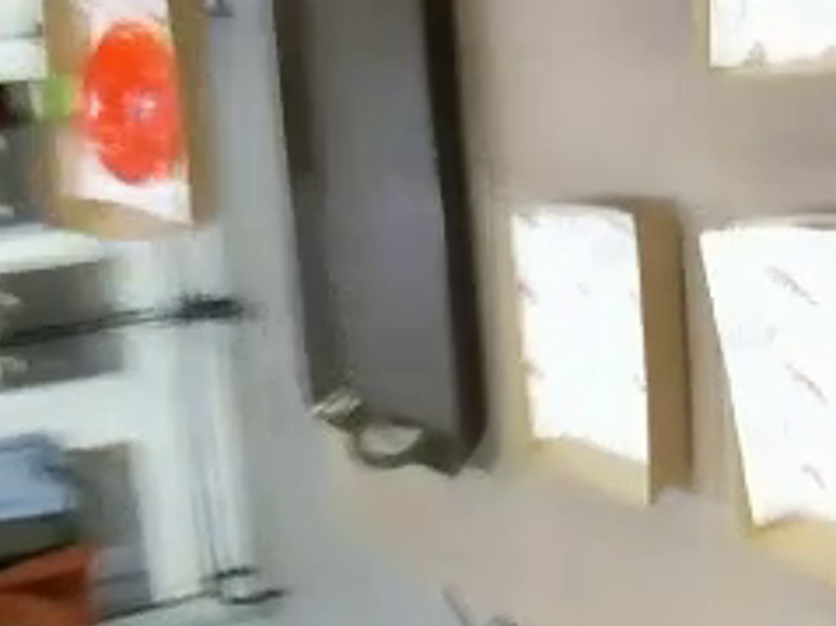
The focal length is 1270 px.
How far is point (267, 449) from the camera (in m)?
4.014
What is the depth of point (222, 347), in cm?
414.2
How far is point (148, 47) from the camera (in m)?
0.622
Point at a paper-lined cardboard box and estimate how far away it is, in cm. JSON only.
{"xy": [603, 414], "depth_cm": 66.2}
